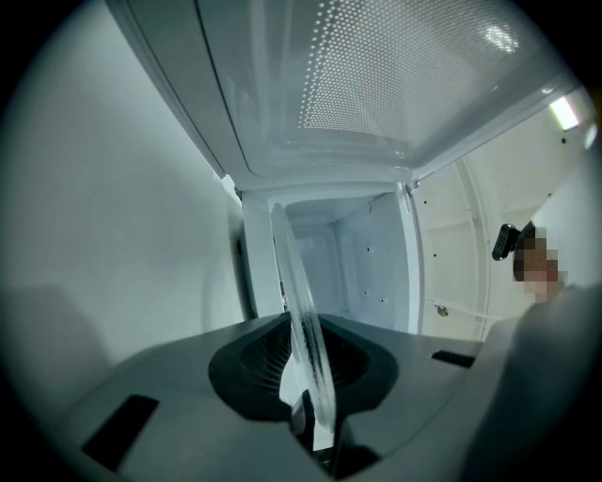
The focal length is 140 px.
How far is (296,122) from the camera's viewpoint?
0.246 feet

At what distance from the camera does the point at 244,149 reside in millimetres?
80

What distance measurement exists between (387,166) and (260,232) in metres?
0.150

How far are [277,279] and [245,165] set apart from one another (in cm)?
11.0

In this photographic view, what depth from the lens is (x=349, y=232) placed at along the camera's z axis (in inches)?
13.67

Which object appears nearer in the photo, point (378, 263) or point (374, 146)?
point (374, 146)

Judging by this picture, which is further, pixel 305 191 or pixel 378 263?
pixel 378 263

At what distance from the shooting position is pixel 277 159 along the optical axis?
0.101 m

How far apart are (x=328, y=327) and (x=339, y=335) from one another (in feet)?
0.034

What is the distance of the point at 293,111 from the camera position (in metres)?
0.066

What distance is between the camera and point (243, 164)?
95mm

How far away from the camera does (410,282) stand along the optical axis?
0.168 metres

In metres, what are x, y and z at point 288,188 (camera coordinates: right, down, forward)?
(-0.014, -0.055, 0.146)

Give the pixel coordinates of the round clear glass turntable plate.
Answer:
[301, 319]

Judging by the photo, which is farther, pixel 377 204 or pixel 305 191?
pixel 377 204

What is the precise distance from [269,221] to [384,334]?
137mm

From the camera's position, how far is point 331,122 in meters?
0.079

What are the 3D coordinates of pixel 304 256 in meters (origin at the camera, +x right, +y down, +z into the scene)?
(0.009, 0.046, 0.410)
